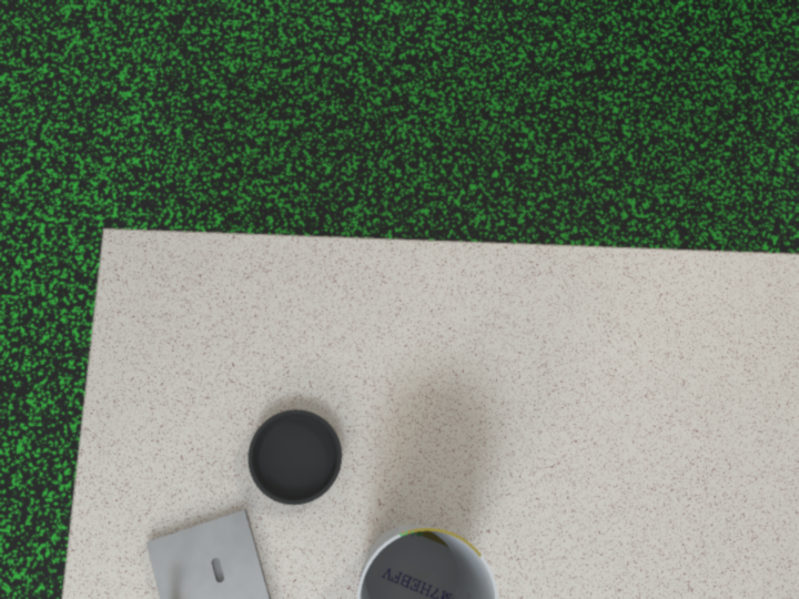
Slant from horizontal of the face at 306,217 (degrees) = 0 degrees
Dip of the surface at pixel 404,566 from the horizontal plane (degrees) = 0 degrees
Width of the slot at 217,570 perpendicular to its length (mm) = 7 millimeters
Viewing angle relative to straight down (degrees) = 14 degrees
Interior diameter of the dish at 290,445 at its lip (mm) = 76 millimeters
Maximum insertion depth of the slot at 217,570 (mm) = 8 millimeters
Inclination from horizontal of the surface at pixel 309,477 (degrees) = 0 degrees
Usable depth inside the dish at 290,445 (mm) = 14 millimeters
